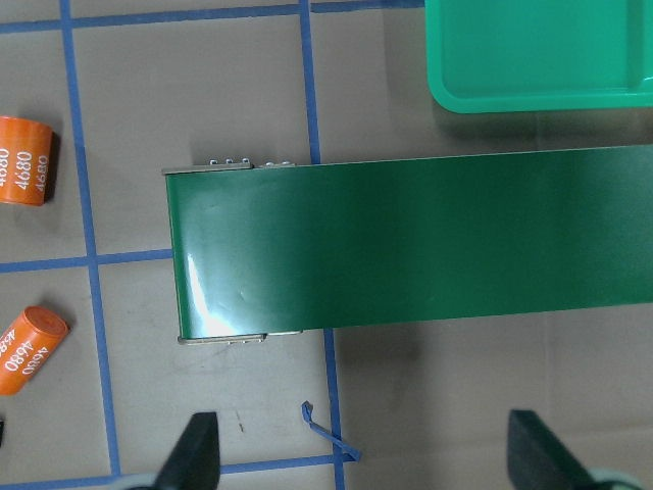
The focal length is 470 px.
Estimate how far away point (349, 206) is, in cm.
42.5
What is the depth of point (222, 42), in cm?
48.3
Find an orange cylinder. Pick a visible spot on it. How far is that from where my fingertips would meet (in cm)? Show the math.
Where the fingertips would meet: pixel (365, 416), depth ≈ 16.0 cm
Orange cylinder: pixel (26, 140), depth ≈ 44.2 cm
Ahead = object depth − fingertip depth = 44.2 − 16.0 = 28.2 cm
Right of the fingertips ≈ -29.8 cm
Down from the fingertips ≈ -15.6 cm
Straight-line distance = √(ahead² + right² + down²) = √(28.2² + (-29.8)² + (-15.6)²) = 43.9 cm
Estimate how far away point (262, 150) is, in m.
0.492
